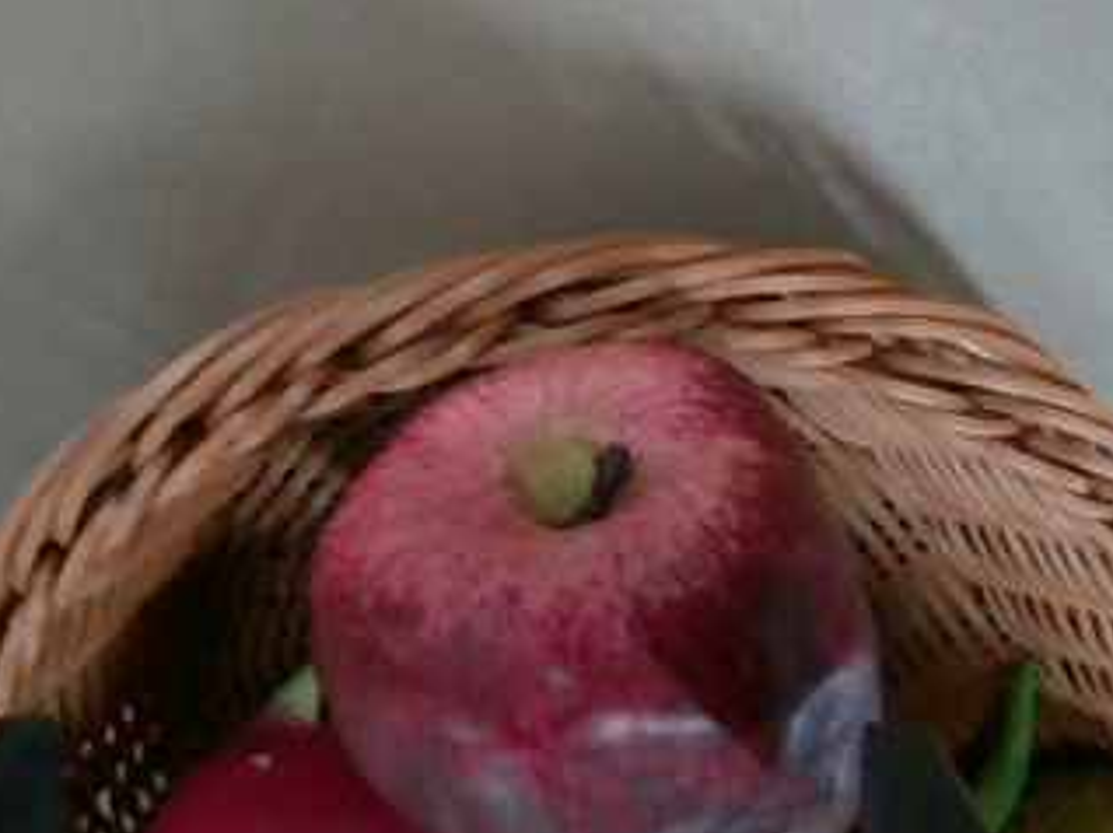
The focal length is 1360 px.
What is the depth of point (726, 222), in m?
0.262
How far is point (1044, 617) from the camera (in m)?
0.275
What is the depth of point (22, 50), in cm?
23.9
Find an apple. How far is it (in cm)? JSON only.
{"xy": [593, 638], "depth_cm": 16.0}
